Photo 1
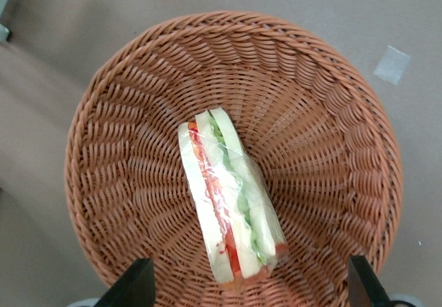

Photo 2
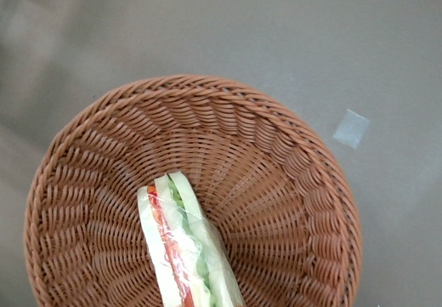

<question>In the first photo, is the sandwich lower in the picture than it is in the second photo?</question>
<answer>no</answer>
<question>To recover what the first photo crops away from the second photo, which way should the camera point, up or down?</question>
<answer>up</answer>
